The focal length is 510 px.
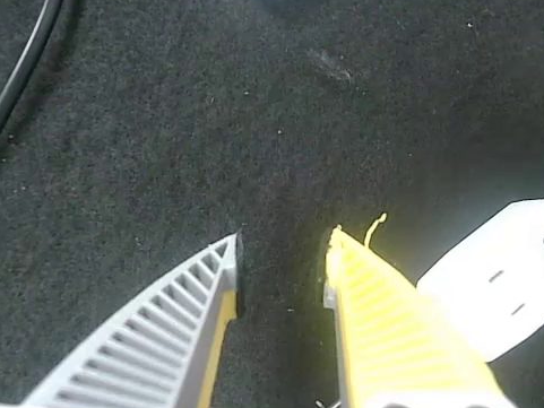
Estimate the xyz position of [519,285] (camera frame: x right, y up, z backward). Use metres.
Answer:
(0.070, -0.023, -0.145)

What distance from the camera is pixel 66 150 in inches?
6.64

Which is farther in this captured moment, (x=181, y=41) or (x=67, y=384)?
(x=181, y=41)

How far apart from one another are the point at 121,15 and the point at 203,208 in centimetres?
7.5

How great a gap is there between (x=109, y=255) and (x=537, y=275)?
0.126 metres

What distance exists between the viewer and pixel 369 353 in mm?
90

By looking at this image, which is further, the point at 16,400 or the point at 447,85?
the point at 447,85

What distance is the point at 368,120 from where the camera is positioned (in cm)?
18.1

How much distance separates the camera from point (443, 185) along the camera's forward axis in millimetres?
178

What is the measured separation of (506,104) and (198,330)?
0.148 m

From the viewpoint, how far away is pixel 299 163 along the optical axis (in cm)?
17.5

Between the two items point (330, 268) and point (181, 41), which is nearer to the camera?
point (330, 268)

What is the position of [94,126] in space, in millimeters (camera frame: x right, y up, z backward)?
(-58, 26, -171)

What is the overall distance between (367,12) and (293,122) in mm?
54

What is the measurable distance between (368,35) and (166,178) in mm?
91

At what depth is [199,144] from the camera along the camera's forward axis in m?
0.173

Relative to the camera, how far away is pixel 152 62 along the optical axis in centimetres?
17.8

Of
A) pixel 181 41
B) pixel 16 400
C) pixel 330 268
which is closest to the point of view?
pixel 330 268

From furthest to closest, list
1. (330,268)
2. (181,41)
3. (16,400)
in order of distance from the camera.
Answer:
(181,41) → (16,400) → (330,268)

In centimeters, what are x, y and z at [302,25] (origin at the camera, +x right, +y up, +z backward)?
(1.1, 6.6, -18.6)

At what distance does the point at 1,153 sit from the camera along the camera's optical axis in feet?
0.548

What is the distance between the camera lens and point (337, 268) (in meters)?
0.112

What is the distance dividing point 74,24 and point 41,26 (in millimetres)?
10
